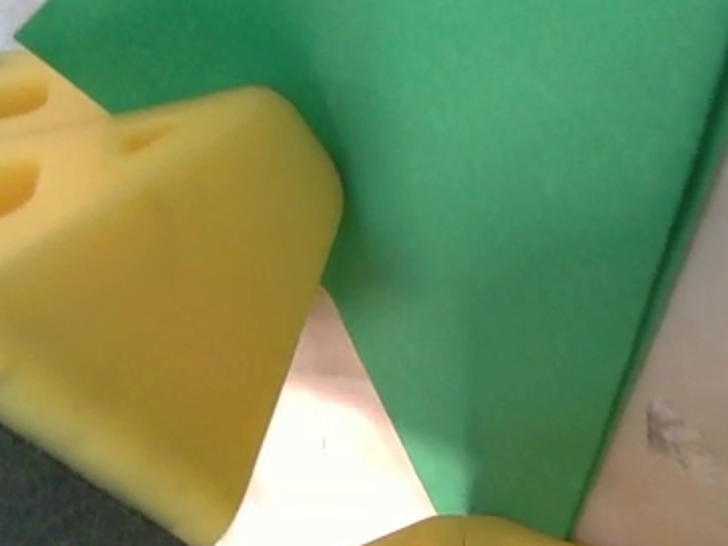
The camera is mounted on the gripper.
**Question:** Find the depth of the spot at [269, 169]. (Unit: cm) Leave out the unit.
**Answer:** 7.0

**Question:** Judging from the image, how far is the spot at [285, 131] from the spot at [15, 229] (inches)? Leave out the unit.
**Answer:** 1.0

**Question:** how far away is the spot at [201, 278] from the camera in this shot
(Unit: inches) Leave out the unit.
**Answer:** 2.5

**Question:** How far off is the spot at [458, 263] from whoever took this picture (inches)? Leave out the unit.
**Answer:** 3.0

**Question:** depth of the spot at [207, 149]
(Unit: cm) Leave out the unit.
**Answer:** 6.6

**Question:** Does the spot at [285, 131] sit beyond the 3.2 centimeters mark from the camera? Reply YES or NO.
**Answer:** YES.

